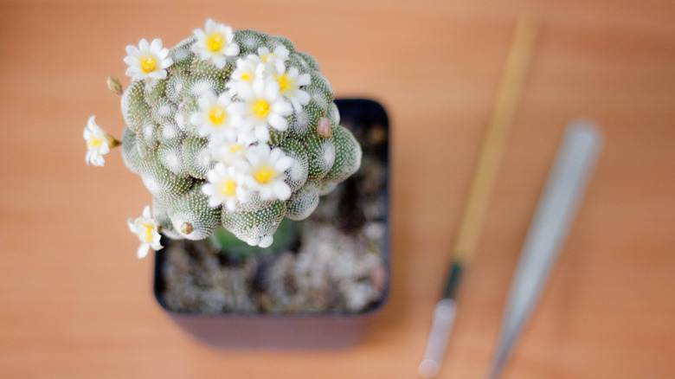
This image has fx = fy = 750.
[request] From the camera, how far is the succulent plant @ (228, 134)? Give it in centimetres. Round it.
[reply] 14 centimetres
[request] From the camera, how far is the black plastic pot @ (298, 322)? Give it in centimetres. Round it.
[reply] 20 centimetres
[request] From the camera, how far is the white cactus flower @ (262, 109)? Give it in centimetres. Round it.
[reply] 14 centimetres
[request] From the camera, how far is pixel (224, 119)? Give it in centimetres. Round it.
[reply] 14 centimetres
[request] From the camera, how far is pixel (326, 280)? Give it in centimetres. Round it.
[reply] 22 centimetres
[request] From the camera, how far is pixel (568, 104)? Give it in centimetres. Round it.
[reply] 25 centimetres
